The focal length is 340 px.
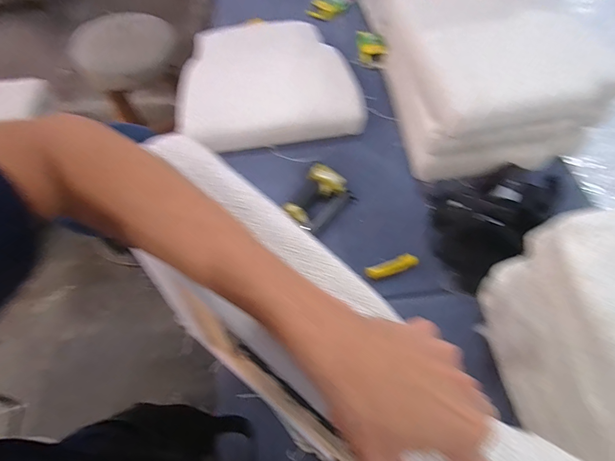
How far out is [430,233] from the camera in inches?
31.70

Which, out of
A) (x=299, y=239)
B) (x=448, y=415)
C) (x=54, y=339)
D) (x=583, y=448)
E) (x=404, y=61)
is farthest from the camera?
(x=54, y=339)

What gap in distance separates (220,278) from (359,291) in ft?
0.363

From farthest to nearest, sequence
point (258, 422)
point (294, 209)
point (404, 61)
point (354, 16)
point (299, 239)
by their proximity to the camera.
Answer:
point (354, 16) → point (404, 61) → point (294, 209) → point (258, 422) → point (299, 239)

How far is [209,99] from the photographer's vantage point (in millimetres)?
1000

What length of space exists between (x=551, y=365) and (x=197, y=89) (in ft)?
3.533

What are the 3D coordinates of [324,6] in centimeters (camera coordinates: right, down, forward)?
(7.0, -90.4, 135.3)

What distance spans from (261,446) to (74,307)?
138.5 cm

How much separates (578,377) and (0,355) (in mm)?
2000

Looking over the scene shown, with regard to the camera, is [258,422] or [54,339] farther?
[54,339]

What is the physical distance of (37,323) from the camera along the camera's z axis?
152.5 centimetres

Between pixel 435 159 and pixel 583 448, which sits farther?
pixel 435 159

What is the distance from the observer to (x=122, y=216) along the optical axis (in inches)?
8.60

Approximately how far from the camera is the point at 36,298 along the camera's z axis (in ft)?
4.988

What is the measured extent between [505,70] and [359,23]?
32.41 inches

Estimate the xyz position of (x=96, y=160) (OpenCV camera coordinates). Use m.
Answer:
(-0.140, -0.046, 0.222)

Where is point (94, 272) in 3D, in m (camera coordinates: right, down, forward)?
(-1.019, 0.199, 1.610)

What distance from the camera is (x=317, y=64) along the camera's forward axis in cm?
106.6

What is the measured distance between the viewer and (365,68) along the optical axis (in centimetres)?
122.1

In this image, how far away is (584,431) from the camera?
438mm

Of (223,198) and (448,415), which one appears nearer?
(448,415)

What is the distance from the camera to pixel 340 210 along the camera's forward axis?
34.02 inches

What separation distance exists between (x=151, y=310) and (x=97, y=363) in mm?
331
